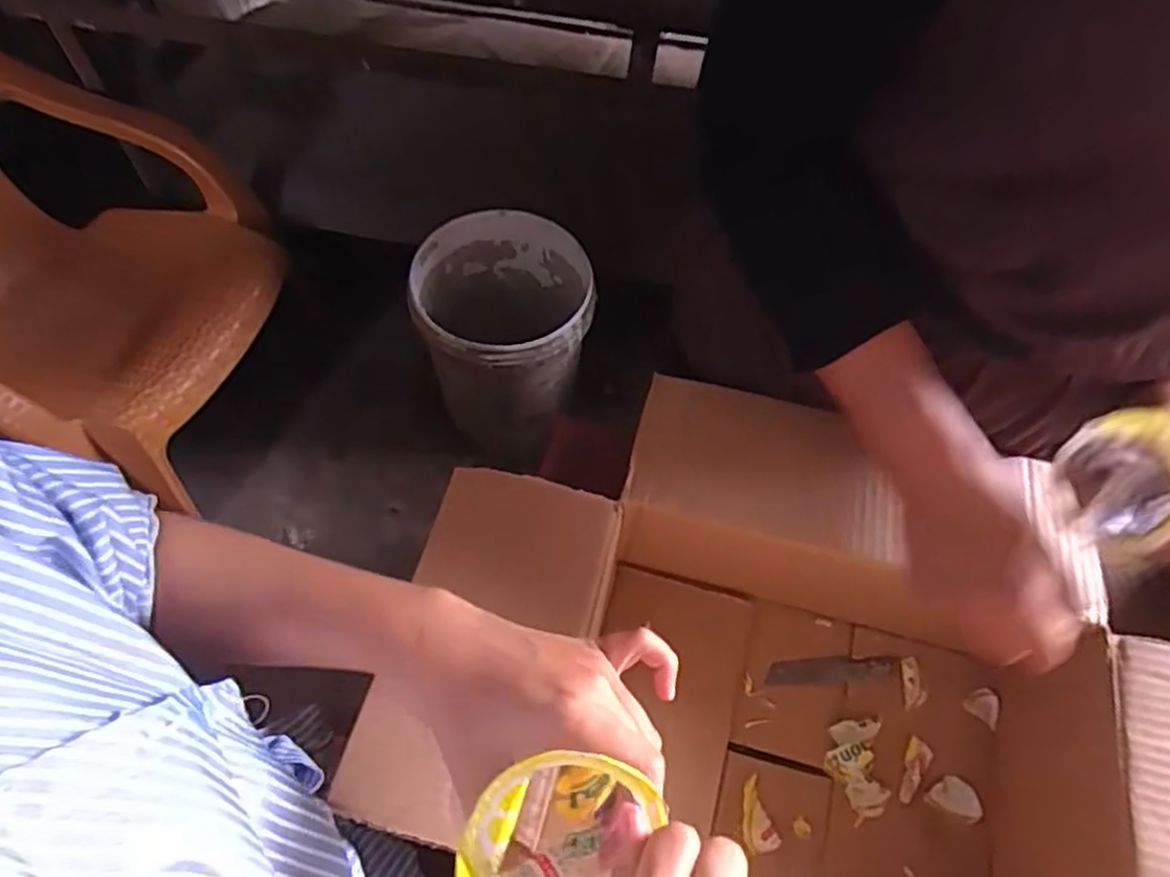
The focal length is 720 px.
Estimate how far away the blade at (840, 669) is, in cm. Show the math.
Edges: (766, 673), (898, 663)
Actual size: about 10.5 cm
Size in pixels = sqrt((898 - 766)^2 + (673 - 663)^2) = 132 px
Depth = focal length * actual size / size in pixels = 720 * 10.5 / 132 = 57.3 cm
